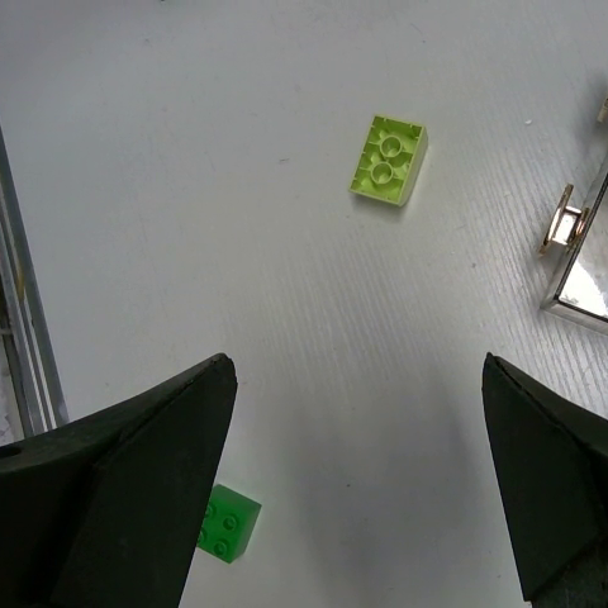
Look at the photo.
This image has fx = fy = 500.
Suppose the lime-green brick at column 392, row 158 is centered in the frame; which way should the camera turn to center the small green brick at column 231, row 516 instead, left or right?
Left.
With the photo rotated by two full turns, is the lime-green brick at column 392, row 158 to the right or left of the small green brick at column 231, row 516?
Right.
